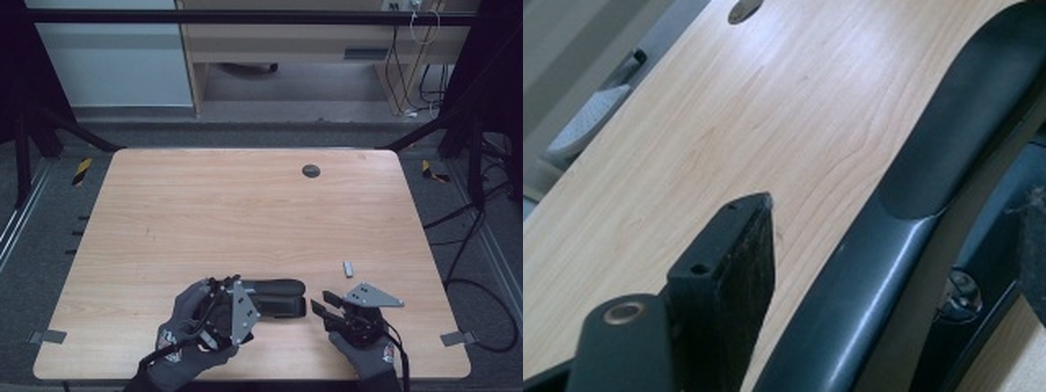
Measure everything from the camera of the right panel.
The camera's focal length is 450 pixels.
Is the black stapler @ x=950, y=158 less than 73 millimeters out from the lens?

No

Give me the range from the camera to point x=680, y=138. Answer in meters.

0.429

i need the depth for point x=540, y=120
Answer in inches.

56.5

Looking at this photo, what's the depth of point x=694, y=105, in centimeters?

44.6

